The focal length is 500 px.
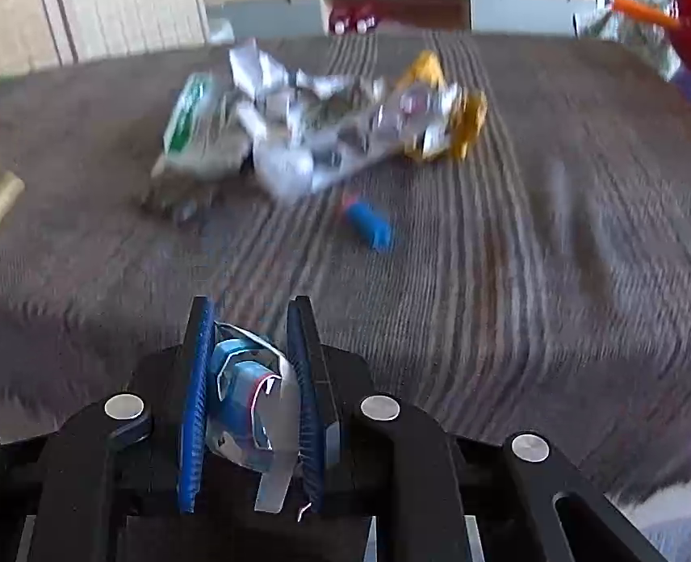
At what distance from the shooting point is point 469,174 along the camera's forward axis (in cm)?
33.6

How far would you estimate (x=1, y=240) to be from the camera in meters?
0.305

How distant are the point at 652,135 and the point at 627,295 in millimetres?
214

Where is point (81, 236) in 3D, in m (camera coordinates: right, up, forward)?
(-0.179, 0.027, 0.305)

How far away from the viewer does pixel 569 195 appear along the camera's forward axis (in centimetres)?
30.9

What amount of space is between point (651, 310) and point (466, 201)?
139mm

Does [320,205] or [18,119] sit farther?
[18,119]

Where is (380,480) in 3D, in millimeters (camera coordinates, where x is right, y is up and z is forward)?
(7, -32, 75)

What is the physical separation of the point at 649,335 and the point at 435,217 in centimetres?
14.8

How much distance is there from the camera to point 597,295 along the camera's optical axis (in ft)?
0.794

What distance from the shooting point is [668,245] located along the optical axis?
10.34 inches

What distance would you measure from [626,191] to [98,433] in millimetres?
345

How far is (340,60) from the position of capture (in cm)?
53.4

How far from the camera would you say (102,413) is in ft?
0.245

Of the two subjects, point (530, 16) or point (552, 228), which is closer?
point (552, 228)

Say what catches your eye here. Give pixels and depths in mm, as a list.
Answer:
- small blue tube (366,224): 287 mm
- brown cloth (568,244): 274 mm

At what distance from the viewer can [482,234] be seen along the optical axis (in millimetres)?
287

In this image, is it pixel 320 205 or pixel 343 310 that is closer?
pixel 343 310
